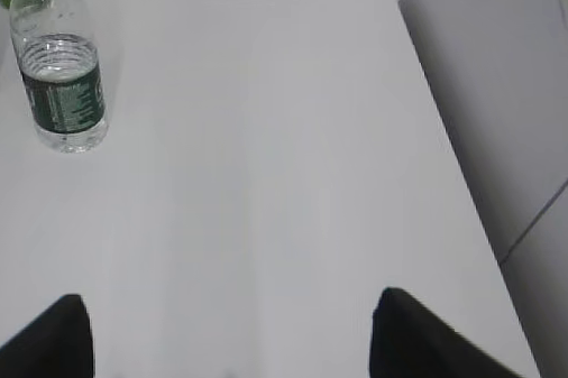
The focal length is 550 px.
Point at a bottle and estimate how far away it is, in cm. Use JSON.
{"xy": [55, 51], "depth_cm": 39.7}
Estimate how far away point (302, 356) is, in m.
0.365
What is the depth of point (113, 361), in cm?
35.2
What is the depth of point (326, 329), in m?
0.375
